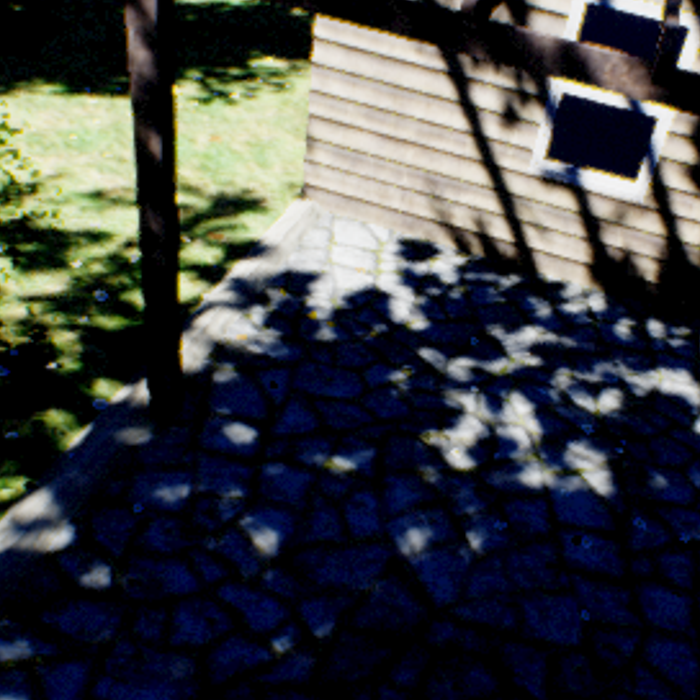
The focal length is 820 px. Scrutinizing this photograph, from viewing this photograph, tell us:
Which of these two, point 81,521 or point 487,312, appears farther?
point 487,312

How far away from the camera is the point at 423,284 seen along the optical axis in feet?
24.0

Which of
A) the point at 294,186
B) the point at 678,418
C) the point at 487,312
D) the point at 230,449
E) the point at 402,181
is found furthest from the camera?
the point at 294,186

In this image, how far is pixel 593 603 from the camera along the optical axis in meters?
4.86

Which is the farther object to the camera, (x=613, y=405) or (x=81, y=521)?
(x=613, y=405)

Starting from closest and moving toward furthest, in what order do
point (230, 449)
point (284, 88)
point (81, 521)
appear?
point (81, 521) < point (230, 449) < point (284, 88)

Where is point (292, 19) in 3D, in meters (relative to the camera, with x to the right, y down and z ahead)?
(-0.81, -4.97, 12.43)

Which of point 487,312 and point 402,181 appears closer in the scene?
point 487,312

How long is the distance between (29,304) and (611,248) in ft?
15.9

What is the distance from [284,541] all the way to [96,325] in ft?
8.01

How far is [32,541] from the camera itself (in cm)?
486

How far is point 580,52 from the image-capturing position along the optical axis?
136 inches

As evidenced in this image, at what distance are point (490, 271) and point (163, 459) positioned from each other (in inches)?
142

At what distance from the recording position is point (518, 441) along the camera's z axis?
232 inches

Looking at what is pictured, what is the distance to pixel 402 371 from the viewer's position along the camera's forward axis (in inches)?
250

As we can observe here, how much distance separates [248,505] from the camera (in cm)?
523

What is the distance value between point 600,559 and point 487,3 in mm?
3433

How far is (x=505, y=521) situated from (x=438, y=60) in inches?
154

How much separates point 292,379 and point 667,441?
287cm

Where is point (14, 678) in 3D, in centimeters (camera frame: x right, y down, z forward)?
(-161, 160, 428)

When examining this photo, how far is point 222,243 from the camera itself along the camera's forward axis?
7489 mm

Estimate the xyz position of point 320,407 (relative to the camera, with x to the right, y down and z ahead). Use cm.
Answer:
(-18, 41, 597)

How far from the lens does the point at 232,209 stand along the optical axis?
7.96m
